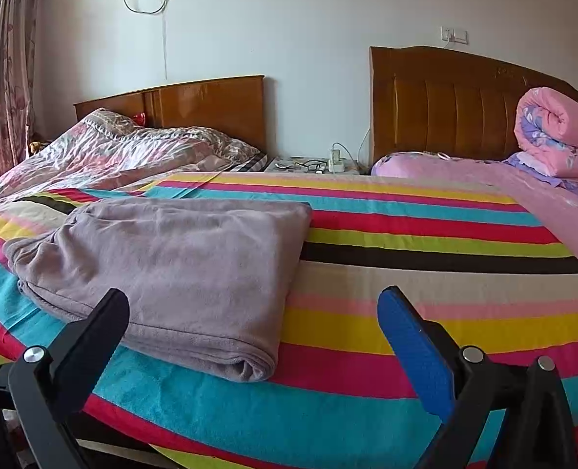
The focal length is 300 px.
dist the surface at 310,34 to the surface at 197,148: 3.0 ft
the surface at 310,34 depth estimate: 4.7 ft
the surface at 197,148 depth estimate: 4.7 ft
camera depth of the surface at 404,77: 4.5 ft
